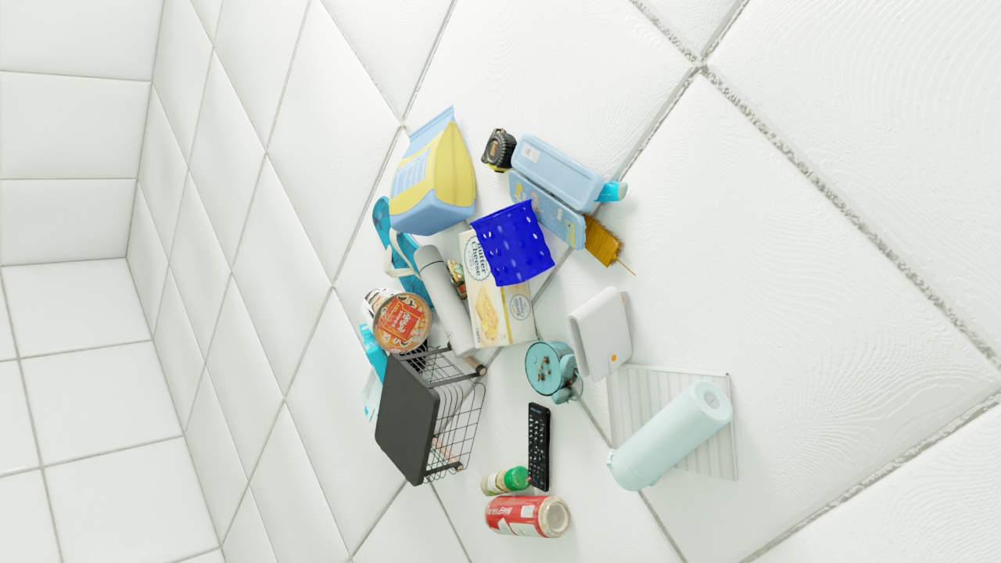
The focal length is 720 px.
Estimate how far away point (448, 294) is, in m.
1.320
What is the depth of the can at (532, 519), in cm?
122.7
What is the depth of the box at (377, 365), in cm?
149.5
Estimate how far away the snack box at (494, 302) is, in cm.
123.1
